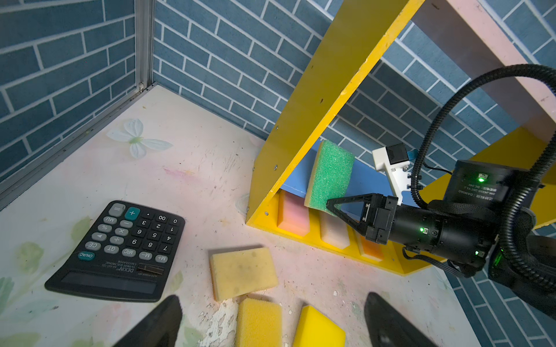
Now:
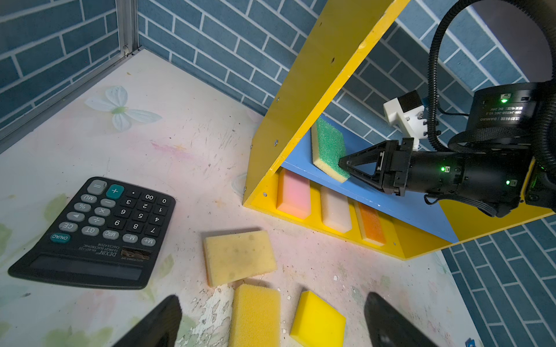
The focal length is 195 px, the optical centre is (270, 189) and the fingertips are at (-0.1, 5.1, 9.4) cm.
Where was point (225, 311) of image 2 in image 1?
[230, 325]
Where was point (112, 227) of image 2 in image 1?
[130, 246]
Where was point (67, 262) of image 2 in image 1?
[92, 277]
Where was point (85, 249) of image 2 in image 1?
[107, 265]
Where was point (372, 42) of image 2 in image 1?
[351, 90]
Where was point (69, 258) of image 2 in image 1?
[94, 274]
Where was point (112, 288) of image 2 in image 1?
[130, 300]
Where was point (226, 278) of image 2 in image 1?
[231, 293]
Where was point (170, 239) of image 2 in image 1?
[180, 256]
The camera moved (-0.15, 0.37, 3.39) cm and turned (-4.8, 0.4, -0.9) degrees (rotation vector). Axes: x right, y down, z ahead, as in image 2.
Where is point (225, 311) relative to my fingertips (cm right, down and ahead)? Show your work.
Match in image 1: (230, 325)
Lens distortion: small
Without the rotation = (230, 325) rotated by (4.8, -0.4, 0.9) degrees = (229, 302)
Parallax in y = 302 - 311 = -9 px, too small to triangulate
Depth by eye ~ 29.1 cm
Right of the camera ~ -6.7 cm
Down from the camera ~ 16.9 cm
Offset = (right, down, depth) - fingertips = (-6.7, 16.9, 29.1) - (-0.1, 5.1, 9.4) = (-6.6, 11.8, 19.7) cm
If I closed now, would that point be between the fingertips? no
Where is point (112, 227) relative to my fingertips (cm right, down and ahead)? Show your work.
Match in image 1: (130, 246)
Lens distortion: small
Without the rotation = (130, 246) rotated by (4.8, -0.4, 0.9) degrees = (130, 227)
Parallax in x = 130 - 112 = 18 px
Pixels from centre = 130 - 270 = -140 px
Depth = (focal length * move right - pixels from centre * move ahead) / parallax = (195 * (-0.15) - (-140) * 3.39) / 18 = (-29.25 - (-474.6)) / 18 = 445.35 / 18 = 24.7 cm
Right of the camera ~ -20.0 cm
Down from the camera ~ 4.4 cm
Offset = (right, down, depth) - fingertips = (-20.0, 4.4, 24.7) - (-0.1, 5.1, 9.4) = (-19.9, -0.7, 15.3) cm
If I closed now, would that point be between the fingertips? no
